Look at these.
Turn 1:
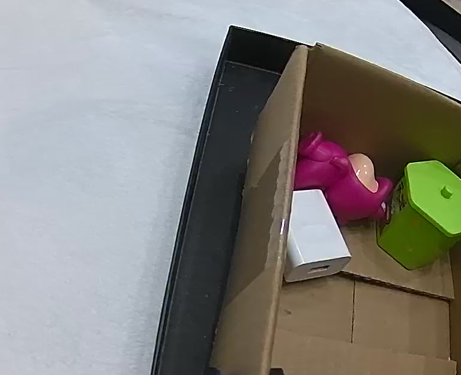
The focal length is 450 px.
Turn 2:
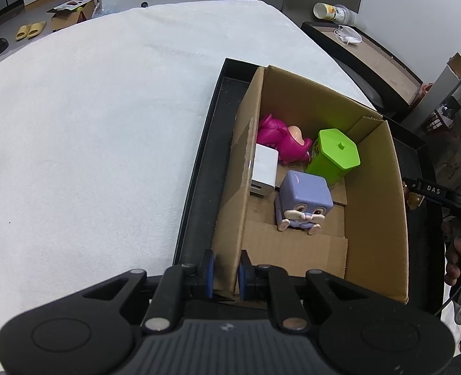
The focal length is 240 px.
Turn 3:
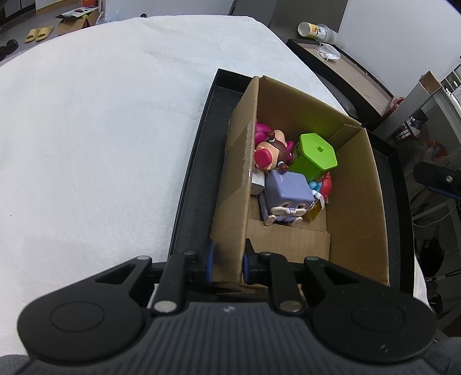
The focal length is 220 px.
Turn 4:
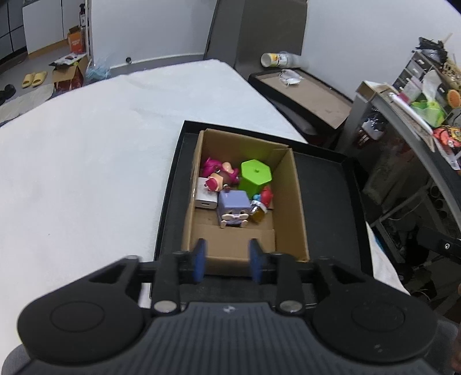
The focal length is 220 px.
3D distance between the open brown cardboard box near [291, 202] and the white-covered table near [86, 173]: 37.5 centimeters
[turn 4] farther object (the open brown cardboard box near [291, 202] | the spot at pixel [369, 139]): the spot at pixel [369, 139]
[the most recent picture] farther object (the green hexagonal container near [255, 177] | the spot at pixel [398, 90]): the spot at pixel [398, 90]
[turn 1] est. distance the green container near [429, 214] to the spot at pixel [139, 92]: 21.5 centimeters
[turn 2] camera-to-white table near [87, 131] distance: 24.7 centimeters
